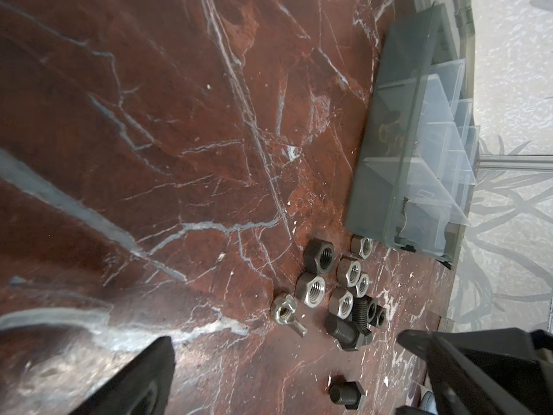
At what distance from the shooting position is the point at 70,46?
0.10 metres

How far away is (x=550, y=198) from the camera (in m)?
0.61

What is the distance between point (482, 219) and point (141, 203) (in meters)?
0.90

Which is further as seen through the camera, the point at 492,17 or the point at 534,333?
the point at 492,17

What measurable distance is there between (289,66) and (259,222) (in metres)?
0.10

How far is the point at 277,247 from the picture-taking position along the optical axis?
176mm

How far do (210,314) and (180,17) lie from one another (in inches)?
5.48

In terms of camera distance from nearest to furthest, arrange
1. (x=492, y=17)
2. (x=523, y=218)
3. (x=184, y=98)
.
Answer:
(x=184, y=98) → (x=492, y=17) → (x=523, y=218)

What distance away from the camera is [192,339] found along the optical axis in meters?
0.14

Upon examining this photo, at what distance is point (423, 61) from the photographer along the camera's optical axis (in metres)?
0.19

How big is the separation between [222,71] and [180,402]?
167mm

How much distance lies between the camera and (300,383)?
21.5 cm

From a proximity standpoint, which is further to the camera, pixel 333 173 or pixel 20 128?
pixel 333 173

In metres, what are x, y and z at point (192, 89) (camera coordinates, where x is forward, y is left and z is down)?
(0.125, 0.039, -0.053)

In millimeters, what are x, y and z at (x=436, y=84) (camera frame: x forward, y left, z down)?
(193, -133, -95)

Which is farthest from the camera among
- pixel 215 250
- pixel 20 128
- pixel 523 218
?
pixel 523 218

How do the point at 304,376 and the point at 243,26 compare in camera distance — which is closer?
the point at 243,26

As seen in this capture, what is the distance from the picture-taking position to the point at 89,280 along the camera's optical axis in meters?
0.11

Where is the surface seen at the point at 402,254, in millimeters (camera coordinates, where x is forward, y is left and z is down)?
(348, -186, 65)

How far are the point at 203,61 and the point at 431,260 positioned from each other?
0.51 m

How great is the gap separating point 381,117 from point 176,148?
0.18 metres

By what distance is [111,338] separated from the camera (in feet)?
0.38

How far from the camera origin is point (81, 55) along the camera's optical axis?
0.10 meters
